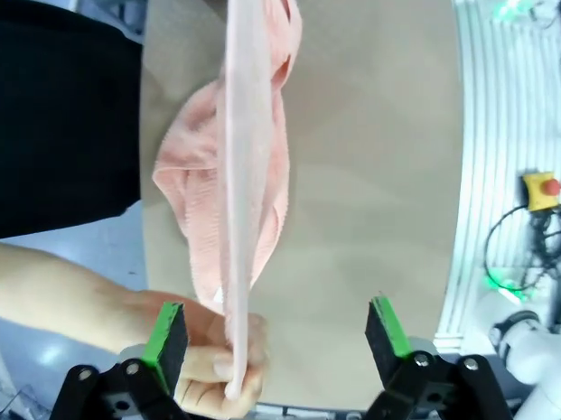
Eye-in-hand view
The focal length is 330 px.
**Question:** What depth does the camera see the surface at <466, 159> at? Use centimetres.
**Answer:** 63.6 centimetres

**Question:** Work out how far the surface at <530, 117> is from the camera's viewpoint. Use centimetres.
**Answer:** 58.9 centimetres

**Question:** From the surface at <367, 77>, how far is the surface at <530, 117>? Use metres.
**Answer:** 0.446 metres

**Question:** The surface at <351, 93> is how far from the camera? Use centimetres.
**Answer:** 52.5 centimetres

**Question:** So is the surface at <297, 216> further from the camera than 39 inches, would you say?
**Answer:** nope

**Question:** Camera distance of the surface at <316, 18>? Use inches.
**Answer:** 20.1 inches

